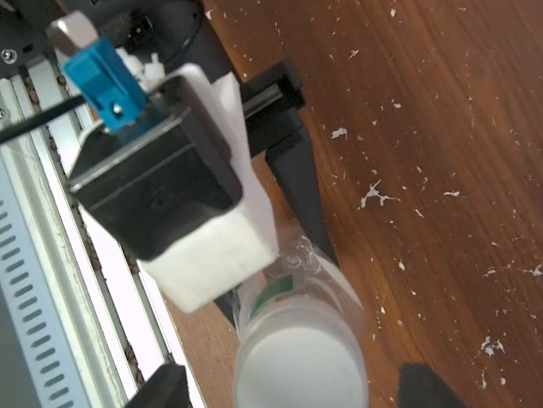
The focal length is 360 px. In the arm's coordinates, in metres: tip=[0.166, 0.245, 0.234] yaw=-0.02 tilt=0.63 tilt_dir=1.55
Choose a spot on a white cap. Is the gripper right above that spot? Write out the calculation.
White cap: pixel (302, 406)
Going straight down, the gripper lands at: (279, 377)
Gap right in the picture ≈ 0.006 m
Gap up in the picture ≈ -0.007 m
Picture right, in the arm's axes = (cos(yaw), sin(yaw)) = (cos(-0.02), sin(-0.02)) = (1.000, -0.020)
Picture up, in the arm's axes = (-sin(yaw), cos(yaw)) = (0.020, 1.000)
Move = gap right * picture right + gap up * picture up = 0.006 * (1.000, -0.020) + (-0.007) * (0.020, 1.000) = (0.006, -0.007) m
Goal = tip + move = (0.166, 0.245) + (0.006, -0.007) = (0.172, 0.238) m
Distance to move = sqrt(0.006^2 + (-0.007)^2) = 0.009 m
Lined up (within 0.02 m)? 0.009 < 0.02, so yes
